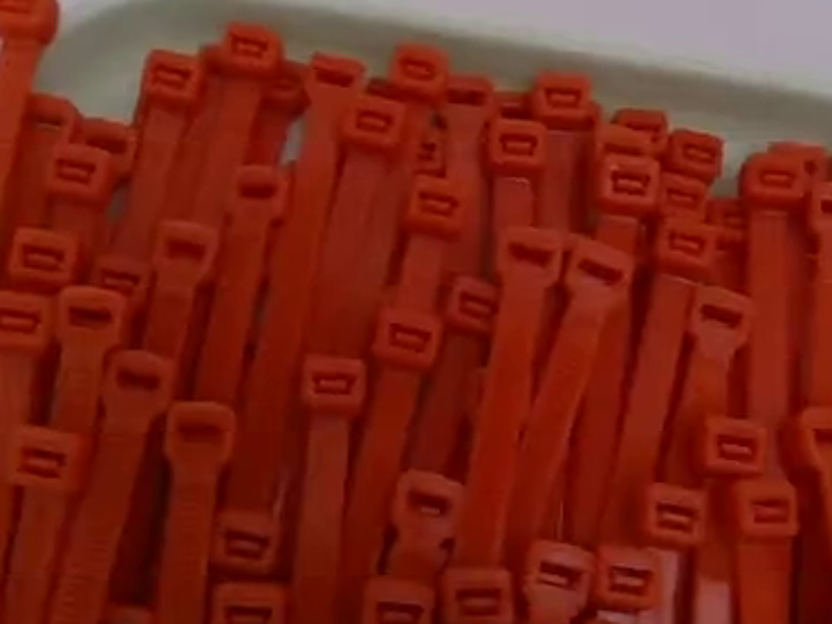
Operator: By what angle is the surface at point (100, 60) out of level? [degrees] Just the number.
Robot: 14
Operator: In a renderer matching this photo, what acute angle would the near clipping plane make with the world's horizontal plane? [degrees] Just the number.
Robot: 22
